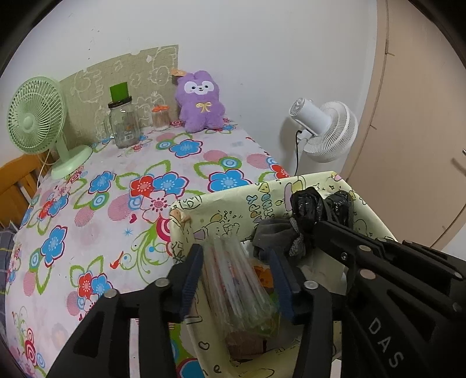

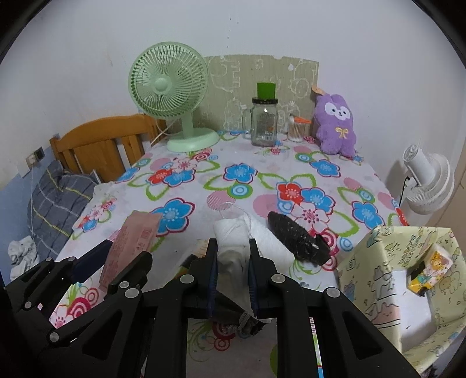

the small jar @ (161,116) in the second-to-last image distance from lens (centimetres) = 46.7
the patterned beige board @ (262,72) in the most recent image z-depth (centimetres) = 47.6
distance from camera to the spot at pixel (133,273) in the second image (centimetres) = 10.4
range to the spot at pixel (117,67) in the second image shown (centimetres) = 47.0
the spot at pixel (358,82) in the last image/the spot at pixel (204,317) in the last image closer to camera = spot at pixel (204,317) in the last image
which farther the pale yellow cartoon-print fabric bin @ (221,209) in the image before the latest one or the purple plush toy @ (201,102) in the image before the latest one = purple plush toy
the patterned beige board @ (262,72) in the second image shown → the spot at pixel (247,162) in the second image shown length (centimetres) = 33.2
